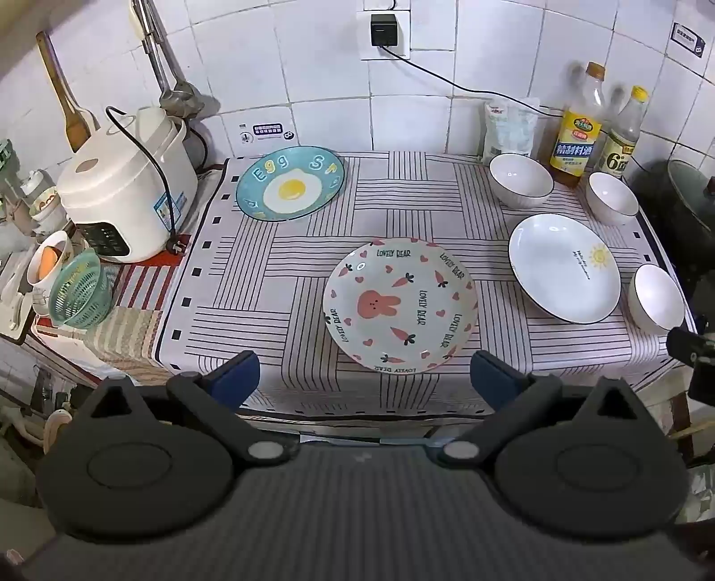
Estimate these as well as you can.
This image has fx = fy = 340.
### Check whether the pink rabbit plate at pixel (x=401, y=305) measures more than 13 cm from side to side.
Yes.

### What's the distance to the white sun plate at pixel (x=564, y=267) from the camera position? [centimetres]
It's about 47.7 cm away.

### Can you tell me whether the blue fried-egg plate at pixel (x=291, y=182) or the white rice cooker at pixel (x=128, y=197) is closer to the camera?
The white rice cooker is in front.

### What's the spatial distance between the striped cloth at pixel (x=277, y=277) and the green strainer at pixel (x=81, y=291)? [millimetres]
My estimate is 391 mm.

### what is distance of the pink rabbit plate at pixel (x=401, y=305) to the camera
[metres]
The pink rabbit plate at pixel (x=401, y=305) sits about 0.465 m away.

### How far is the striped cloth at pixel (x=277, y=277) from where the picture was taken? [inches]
Close to 20.0 in.

